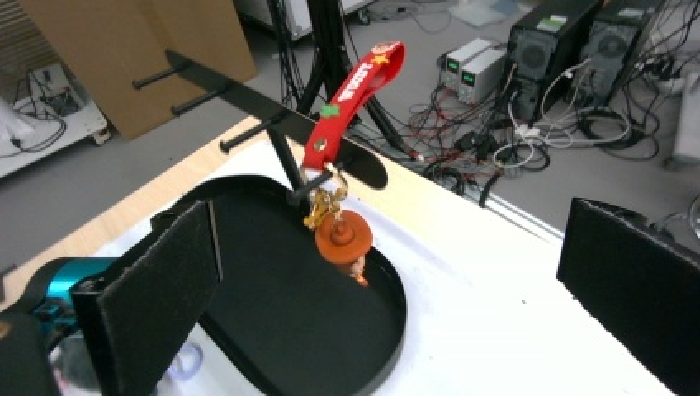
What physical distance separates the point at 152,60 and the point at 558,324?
5.628ft

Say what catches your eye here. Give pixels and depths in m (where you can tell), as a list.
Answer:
- rack (248, 103): 0.245 m
- red keychain (344, 121)

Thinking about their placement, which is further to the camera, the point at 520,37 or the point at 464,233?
the point at 520,37

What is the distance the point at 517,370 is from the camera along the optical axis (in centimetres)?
27.9

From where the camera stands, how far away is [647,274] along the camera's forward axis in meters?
0.068

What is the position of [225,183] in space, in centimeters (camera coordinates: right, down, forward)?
(-14.8, -1.8, 42.8)

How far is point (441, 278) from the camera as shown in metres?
0.338

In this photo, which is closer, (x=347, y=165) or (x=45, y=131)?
(x=347, y=165)

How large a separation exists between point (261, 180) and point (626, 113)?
4.737ft

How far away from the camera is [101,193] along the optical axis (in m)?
1.377

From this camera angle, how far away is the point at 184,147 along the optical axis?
4.941 feet

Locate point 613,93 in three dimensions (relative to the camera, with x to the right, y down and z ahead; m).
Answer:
(0.955, -0.381, 1.284)

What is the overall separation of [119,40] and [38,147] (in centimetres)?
58.6

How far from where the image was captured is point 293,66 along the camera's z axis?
112.9cm

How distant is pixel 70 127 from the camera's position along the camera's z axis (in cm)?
157.0

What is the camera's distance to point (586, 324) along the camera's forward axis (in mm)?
296

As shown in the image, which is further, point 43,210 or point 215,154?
point 43,210

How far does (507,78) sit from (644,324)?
1.407 m
